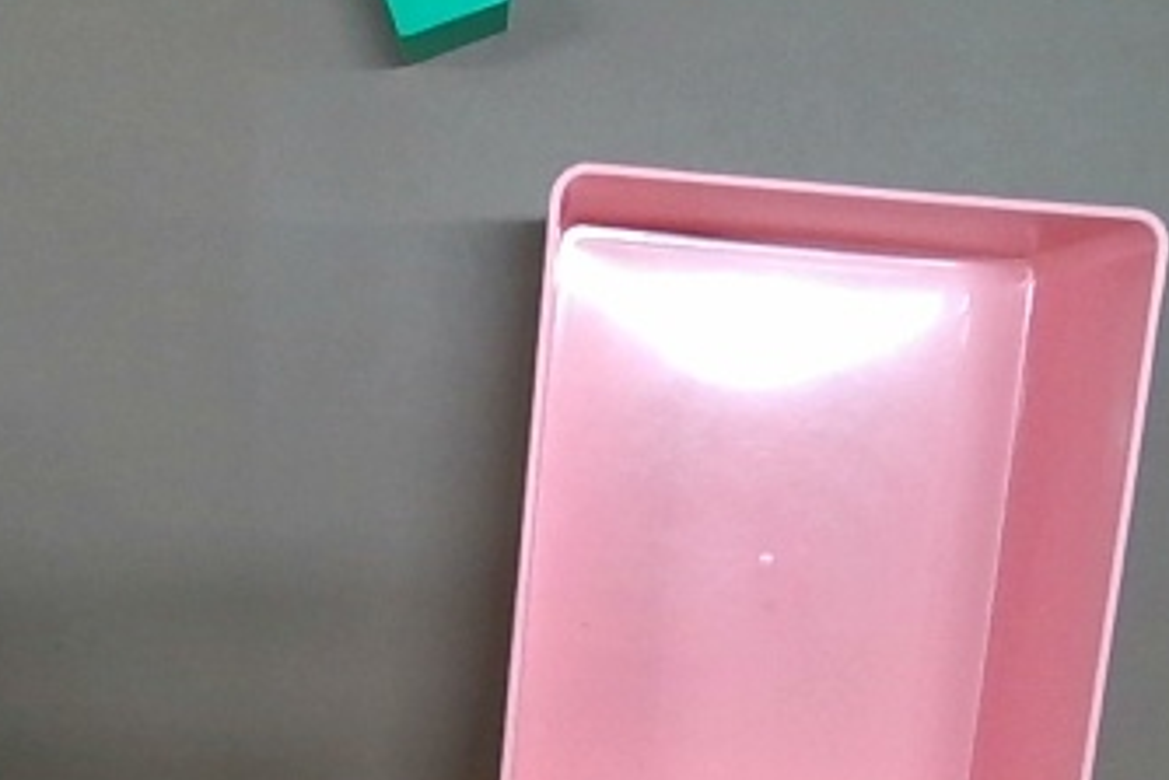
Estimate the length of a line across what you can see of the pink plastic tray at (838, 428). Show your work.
Actual span ≈ 25.5 cm
Edges: (524, 556), (1110, 606)
Apparent span = √((1110 − 524)² + (606 − 556)²) = 588 px
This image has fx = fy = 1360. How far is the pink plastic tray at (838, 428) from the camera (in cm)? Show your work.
Depth = focal length × actual span / apparent span = 1360 × 25.5 / 588 = 59.0 cm
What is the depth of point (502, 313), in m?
0.631
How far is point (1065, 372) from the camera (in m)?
0.594
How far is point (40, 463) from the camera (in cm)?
64.4
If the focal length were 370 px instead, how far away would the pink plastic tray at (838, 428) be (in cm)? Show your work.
Depth = focal length × actual span / apparent span = 370 × 25.5 / 588 = 16.0 cm
